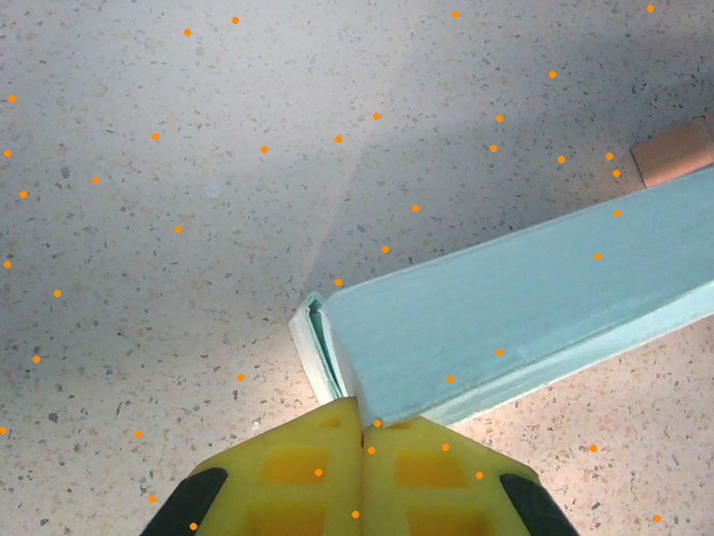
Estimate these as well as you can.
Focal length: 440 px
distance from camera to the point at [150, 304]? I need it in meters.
0.192
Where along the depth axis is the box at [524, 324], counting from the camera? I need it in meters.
0.096
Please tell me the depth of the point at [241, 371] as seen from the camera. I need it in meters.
0.195
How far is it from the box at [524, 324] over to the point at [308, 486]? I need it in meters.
0.059
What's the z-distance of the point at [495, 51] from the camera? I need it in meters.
0.247
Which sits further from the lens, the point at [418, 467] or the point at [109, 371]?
point at [109, 371]
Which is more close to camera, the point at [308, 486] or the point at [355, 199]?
point at [308, 486]
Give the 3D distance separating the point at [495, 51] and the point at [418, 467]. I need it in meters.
0.245
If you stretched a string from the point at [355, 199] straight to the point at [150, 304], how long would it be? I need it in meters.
0.107
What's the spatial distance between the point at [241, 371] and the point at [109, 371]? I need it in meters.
0.055
